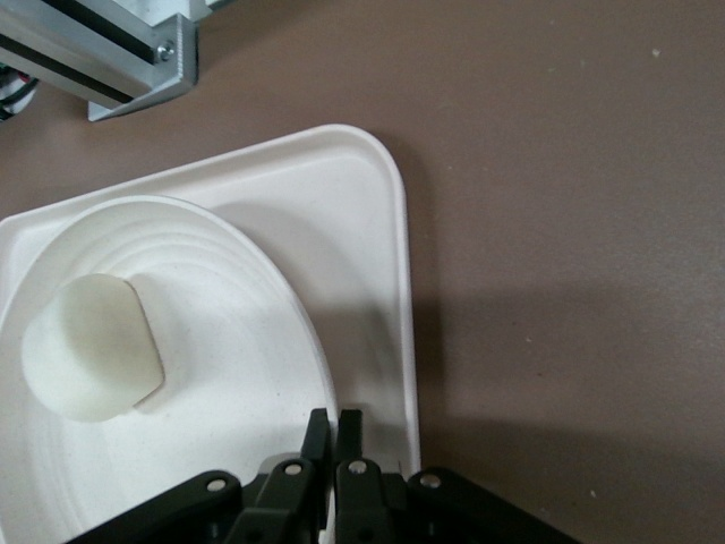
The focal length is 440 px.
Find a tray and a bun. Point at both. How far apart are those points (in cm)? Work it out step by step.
Tray: pixel (367, 238), depth ≈ 17.4 cm
Bun: pixel (91, 346), depth ≈ 18.8 cm
Gap in the image plane ≈ 12.7 cm
Depth gap = 18.8 - 17.4 = 1.4 cm
Total distance = √(gap in the image plane² + depth gap²) = √(12.7² + 1.4²) = 12.8 cm
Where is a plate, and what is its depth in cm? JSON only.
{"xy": [238, 339], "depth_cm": 19.3}
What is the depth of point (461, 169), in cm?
16.4
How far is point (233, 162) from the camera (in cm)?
20.4
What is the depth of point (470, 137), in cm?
16.3
